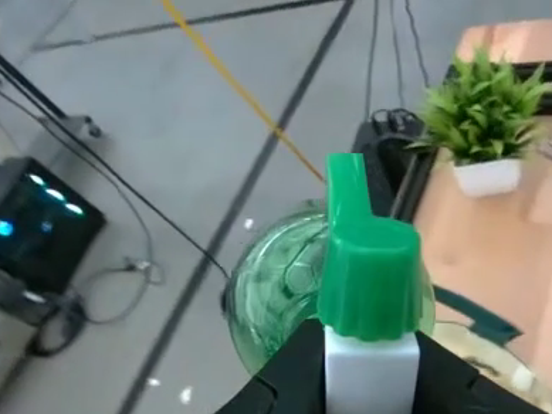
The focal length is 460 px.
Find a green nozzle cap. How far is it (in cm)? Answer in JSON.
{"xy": [371, 294], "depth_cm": 7.4}
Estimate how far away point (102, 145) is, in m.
2.801
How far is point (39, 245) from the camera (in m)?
2.125
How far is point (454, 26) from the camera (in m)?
2.024
